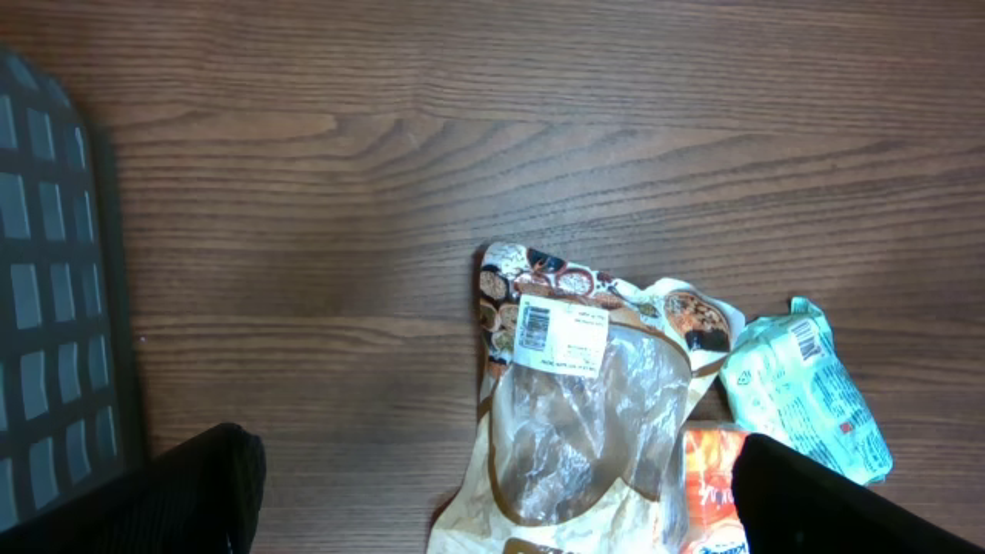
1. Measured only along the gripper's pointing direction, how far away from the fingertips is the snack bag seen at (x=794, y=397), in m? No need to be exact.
Approximately 0.18 meters
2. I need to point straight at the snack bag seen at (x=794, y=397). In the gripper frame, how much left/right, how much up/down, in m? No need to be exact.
Right 0.19 meters; down 0.13 meters
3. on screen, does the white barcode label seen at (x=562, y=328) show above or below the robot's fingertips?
Above
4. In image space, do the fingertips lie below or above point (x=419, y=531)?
Above
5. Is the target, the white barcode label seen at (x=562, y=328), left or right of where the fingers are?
Right
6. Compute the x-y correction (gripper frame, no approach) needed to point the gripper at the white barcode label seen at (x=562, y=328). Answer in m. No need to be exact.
Right 0.04 meters; down 0.07 meters
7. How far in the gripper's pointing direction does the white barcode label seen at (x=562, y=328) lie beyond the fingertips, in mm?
Approximately 160 millimeters
